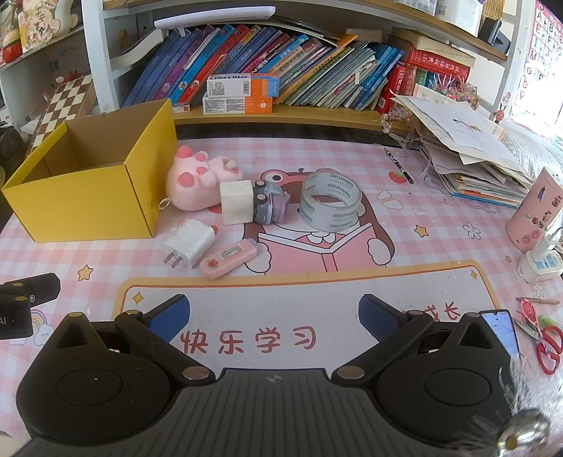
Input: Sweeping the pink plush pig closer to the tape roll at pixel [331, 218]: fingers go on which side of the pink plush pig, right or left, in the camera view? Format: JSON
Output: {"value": "left"}
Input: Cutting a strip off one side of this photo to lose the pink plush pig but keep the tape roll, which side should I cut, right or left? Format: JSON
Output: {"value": "left"}
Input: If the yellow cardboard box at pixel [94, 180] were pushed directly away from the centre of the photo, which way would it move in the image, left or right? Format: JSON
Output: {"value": "left"}
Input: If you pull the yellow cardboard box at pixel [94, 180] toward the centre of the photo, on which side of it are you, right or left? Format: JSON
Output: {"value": "right"}
